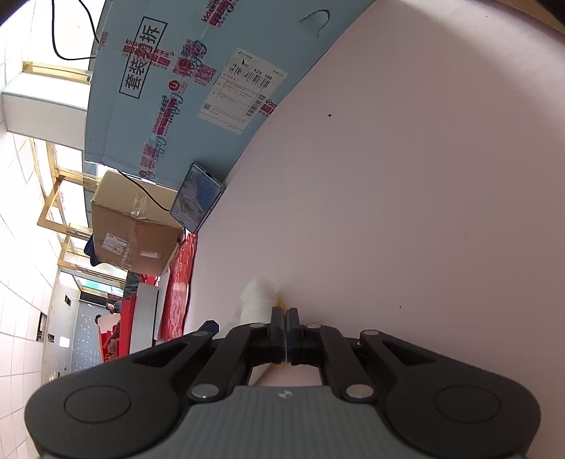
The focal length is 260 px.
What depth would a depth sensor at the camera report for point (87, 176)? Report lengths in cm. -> 257.8 cm
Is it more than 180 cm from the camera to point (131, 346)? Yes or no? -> no
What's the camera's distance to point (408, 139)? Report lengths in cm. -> 13.6 cm
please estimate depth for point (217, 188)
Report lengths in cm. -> 43.7 cm
